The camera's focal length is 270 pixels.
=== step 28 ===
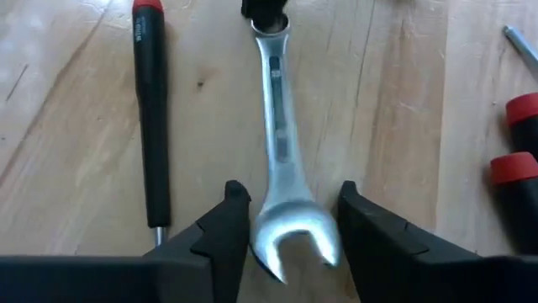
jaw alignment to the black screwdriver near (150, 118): Left by 5.8 centimeters and up by 3.1 centimeters
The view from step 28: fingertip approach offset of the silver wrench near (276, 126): 1.2 centimeters
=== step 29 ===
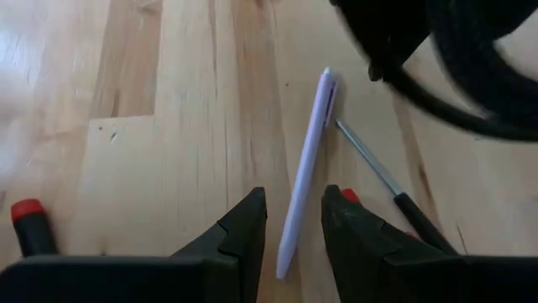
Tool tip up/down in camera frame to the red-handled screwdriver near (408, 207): Down
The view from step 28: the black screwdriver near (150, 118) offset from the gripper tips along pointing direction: 1.1 centimeters
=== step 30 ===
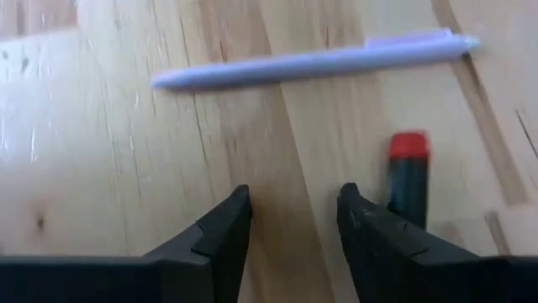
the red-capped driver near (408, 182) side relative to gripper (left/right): Right
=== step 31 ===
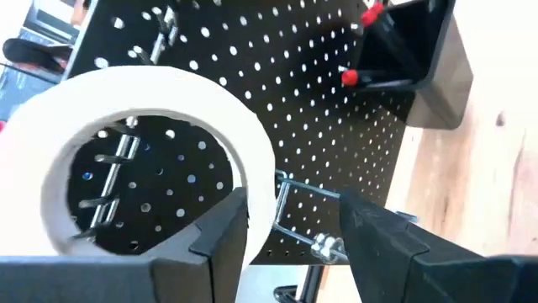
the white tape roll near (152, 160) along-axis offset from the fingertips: 5.7 centimeters
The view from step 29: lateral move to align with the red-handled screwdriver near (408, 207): Right by 7.2 centimeters
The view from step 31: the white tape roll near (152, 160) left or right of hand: Left
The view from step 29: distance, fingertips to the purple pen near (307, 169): 6.3 centimeters
